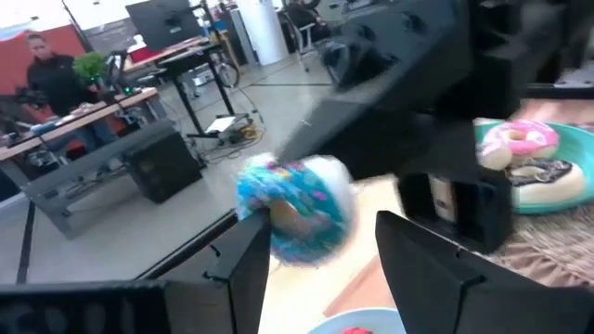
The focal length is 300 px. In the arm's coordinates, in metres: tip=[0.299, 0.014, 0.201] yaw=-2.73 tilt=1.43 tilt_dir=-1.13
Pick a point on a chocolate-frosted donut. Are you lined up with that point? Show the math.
Chocolate-frosted donut: at (555, 167)
Spot straight below the gripper: (327, 223)
Offset right in the picture ~ 0.242 m
Offset up in the picture ~ 0.197 m
Picture right, in the arm's axes = (cos(yaw), sin(yaw)) = (cos(-2.73), sin(-2.73)) = (-0.916, -0.400)
Picture up, in the arm's axes = (-sin(yaw), cos(yaw)) = (0.400, -0.916)
Move = offset right * picture right + offset up * picture up = 0.242 * (-0.916, -0.400) + 0.197 * (0.400, -0.916) = (-0.143, -0.277) m
Goal = tip + move = (0.299, 0.014) + (-0.143, -0.277) = (0.156, -0.263) m
Length of the move = sqrt((-0.143)**2 + (-0.277)**2) = 0.312 m
Lined up (within 0.02 m)? 0.312 >= 0.02, so no
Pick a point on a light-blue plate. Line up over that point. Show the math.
Light-blue plate: at (576, 147)
Spot straight below the gripper: (327, 223)
Offset right in the picture ~ 0.321 m
Offset up in the picture ~ 0.265 m
Picture right, in the arm's axes = (cos(yaw), sin(yaw)) = (cos(-2.73), sin(-2.73)) = (-0.916, -0.400)
Picture up, in the arm's axes = (-sin(yaw), cos(yaw)) = (0.400, -0.916)
Move = offset right * picture right + offset up * picture up = 0.321 * (-0.916, -0.400) + 0.265 * (0.400, -0.916) = (-0.188, -0.371) m
Goal = tip + move = (0.299, 0.014) + (-0.188, -0.371) = (0.111, -0.357) m
Length of the move = sqrt((-0.188)**2 + (-0.371)**2) = 0.416 m
Lined up before moving (within 0.02 m)? 0.416 >= 0.02, so no
